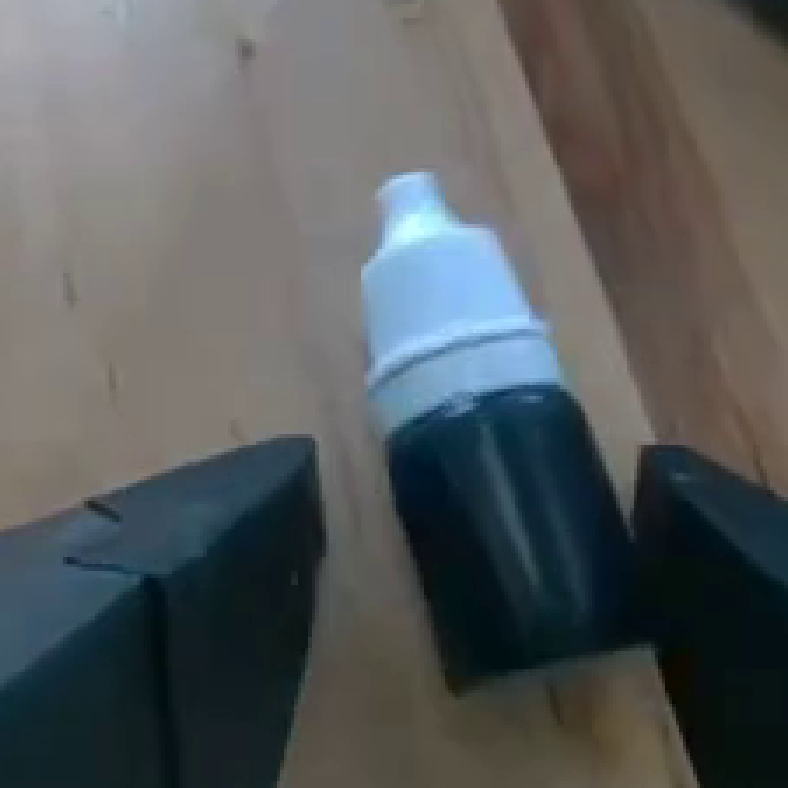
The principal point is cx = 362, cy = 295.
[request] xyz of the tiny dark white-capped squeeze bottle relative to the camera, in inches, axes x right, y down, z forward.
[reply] (0.4, 0.7, 3.8)
